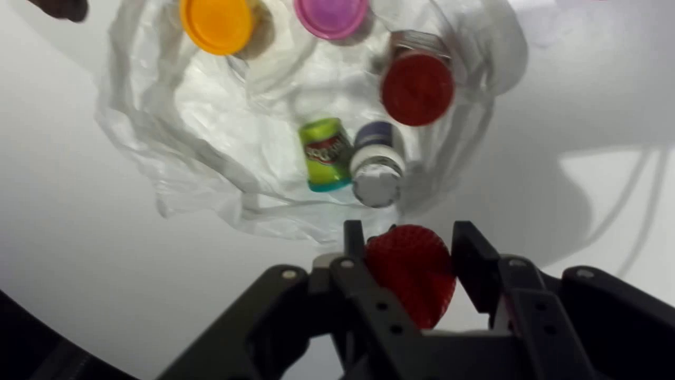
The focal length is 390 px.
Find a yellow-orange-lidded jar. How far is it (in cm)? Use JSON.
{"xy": [219, 20], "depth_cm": 27.7}
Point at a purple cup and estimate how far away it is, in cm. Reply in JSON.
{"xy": [331, 17], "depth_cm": 26.8}
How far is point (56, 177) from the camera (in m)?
0.444
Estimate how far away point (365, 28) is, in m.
0.306
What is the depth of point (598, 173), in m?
0.364
